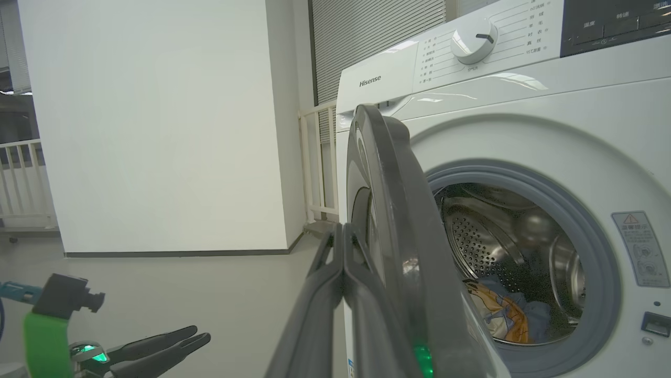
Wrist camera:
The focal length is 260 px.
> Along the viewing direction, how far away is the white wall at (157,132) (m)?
1.51
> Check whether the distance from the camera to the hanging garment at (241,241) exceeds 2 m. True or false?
Can't see any hanging garment.
